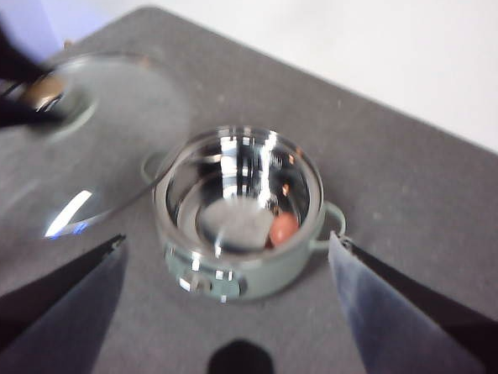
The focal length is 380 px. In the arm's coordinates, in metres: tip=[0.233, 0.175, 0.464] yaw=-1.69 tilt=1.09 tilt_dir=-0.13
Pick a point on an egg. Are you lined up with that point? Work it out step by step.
Egg: pixel (283, 227)
Spot straight below the gripper: below the picture
Error right in the picture ≈ 0.082 m
Error up in the picture ≈ 0.229 m
Picture right, in the arm's axes = (cos(yaw), sin(yaw)) = (cos(-1.69), sin(-1.69)) = (-0.119, -0.993)
Picture up, in the arm's axes = (-sin(yaw), cos(yaw)) = (0.993, -0.119)
Move = error right * picture right + error up * picture up = 0.082 * (-0.119, -0.993) + 0.229 * (0.993, -0.119) = (0.218, -0.109) m
Target = tip + move = (0.233, 0.175) + (0.218, -0.109) = (0.451, 0.066) m
Length of the move = sqrt(0.218^2 + (-0.109)^2) = 0.244 m
Lined up (within 0.02 m)? 0.244 >= 0.02, so no
